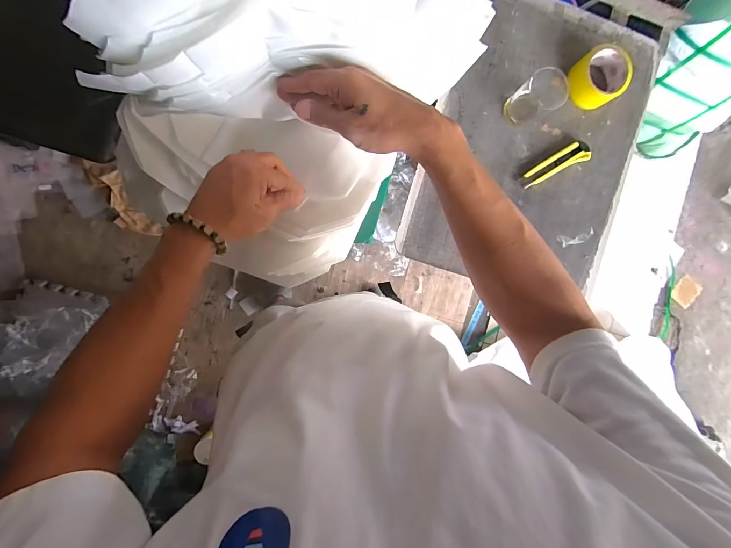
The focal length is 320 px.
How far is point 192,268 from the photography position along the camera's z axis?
328 millimetres

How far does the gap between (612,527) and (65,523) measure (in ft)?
1.08

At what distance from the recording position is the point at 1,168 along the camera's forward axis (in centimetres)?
112.3

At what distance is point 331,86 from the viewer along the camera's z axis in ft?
0.98

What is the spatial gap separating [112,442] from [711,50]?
1726mm

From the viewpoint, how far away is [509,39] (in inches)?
23.55

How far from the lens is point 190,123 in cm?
42.3

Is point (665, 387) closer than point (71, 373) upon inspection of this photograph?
No

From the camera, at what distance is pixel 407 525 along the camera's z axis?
0.573ft

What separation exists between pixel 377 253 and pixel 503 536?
1159 mm

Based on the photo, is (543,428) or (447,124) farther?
(447,124)

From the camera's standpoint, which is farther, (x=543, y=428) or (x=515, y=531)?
(x=543, y=428)

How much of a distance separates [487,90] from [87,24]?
0.57m

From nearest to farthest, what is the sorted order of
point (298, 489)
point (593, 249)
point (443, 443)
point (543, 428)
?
point (298, 489) → point (443, 443) → point (543, 428) → point (593, 249)

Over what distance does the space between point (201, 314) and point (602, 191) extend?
1326mm

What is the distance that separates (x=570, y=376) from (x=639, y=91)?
667 mm

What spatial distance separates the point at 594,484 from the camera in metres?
0.20

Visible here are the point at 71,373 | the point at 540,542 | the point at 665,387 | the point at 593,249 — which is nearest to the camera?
the point at 540,542

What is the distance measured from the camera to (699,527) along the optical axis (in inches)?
6.91

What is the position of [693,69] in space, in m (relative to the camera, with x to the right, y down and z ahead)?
(1.079, -0.672, 1.065)

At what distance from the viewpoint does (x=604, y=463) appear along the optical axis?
0.708ft

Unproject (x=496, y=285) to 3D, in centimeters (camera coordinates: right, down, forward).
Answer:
(13.3, 1.1, 32.8)

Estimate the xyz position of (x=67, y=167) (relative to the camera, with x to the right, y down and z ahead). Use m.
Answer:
(-1.104, -0.395, 1.199)
